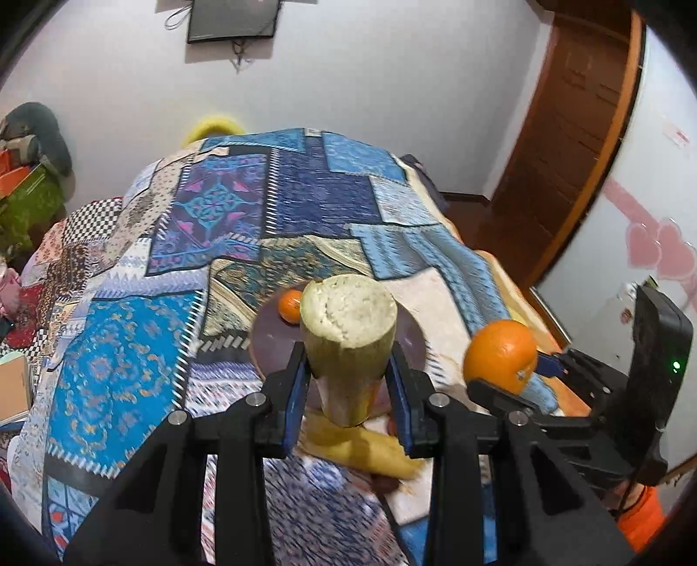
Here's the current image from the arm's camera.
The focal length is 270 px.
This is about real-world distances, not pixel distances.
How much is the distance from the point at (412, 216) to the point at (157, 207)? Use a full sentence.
The estimated distance from the point at (157, 207) to the point at (412, 216) is 51.5 cm.
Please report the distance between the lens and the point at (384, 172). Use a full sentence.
The distance from the camera to the point at (384, 172) is 57.6 cm.
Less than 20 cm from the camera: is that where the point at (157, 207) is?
No.
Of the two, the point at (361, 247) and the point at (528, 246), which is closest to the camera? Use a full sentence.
In this photo, of the point at (361, 247) and the point at (528, 246), the one closer to the camera is the point at (361, 247).
